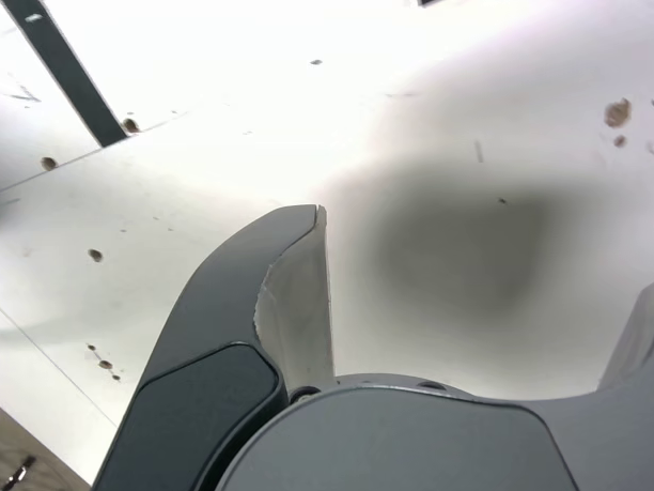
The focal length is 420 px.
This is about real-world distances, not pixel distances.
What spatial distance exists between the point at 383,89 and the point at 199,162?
0.362ft

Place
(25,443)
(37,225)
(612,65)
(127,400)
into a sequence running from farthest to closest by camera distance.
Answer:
(25,443)
(127,400)
(37,225)
(612,65)

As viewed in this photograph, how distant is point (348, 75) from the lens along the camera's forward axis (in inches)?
8.09

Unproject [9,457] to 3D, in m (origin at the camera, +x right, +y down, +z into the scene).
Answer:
(-1.498, 0.997, 1.919)

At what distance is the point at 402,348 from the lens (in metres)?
0.299

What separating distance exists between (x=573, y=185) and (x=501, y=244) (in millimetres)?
48

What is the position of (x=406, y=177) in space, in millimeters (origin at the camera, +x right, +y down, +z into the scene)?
(44, -38, 230)

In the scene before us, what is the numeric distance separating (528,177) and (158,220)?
0.720ft

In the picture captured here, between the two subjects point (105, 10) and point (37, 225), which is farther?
point (37, 225)

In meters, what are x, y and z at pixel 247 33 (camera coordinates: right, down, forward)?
(-0.038, -0.102, 0.200)

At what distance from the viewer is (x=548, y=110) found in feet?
0.668

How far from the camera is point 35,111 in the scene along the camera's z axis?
9.21 inches

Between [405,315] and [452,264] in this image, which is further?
[405,315]

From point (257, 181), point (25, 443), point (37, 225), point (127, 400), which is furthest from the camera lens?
point (25, 443)

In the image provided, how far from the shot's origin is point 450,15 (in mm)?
187

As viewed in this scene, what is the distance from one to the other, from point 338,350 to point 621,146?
0.212 m

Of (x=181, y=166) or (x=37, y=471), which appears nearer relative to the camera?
(x=181, y=166)

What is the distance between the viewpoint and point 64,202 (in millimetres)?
265

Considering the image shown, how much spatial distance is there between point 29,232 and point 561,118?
333mm

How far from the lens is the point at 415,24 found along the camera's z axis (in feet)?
0.625

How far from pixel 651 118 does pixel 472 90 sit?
85mm

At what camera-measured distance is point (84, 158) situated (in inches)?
9.71

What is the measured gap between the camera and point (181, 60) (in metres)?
0.210
